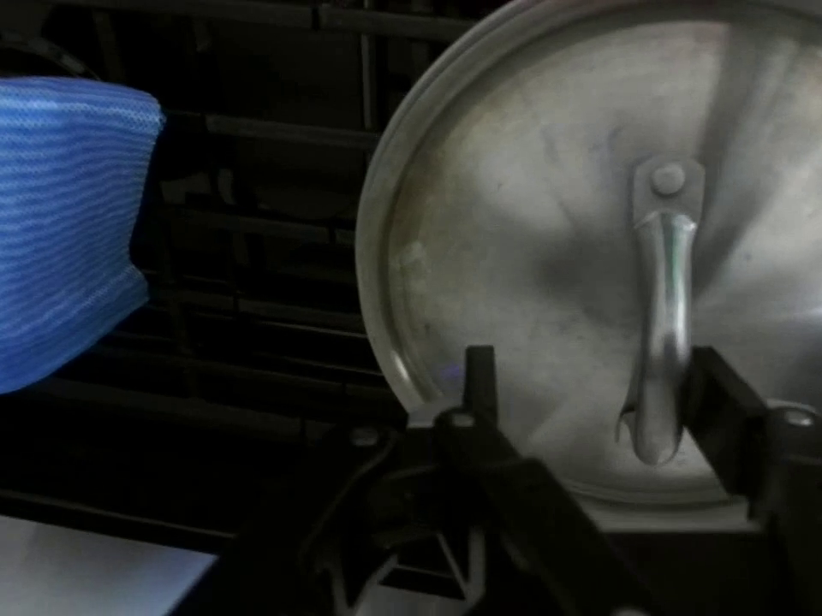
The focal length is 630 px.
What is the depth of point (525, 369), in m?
0.215
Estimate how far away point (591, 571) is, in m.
0.076
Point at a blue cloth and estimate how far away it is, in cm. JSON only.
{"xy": [27, 230], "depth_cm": 26.8}
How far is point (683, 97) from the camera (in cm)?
17.2
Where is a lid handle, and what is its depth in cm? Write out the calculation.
Position in the image: (668, 299)
Edges: (647, 463), (670, 158)
Size in the image = sqrt((670 - 647)^2 + (463 - 158)^2) = 306 px
True size ≈ 8.7 cm
Depth = focal length * true size / size in the image = 630 * 8.7 / 306 = 17.9 cm
